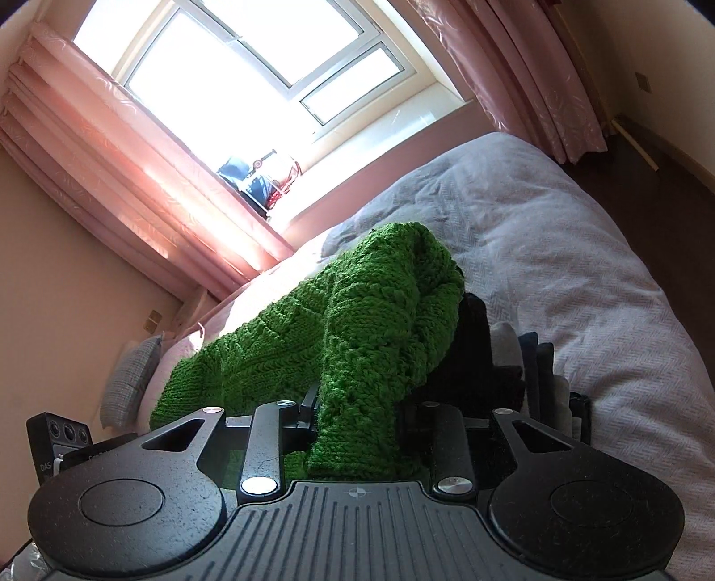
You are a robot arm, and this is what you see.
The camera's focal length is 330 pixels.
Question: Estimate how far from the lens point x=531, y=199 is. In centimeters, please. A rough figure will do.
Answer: Approximately 54 centimeters.

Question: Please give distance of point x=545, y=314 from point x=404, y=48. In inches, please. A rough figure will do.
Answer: Somewhere around 80 inches.

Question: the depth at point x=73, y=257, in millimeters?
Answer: Roughly 1589 millimeters from the viewpoint.

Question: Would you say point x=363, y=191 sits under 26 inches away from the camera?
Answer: Nope

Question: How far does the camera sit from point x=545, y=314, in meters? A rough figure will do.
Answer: Maybe 0.42 meters.

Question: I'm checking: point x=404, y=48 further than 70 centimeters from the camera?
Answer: Yep

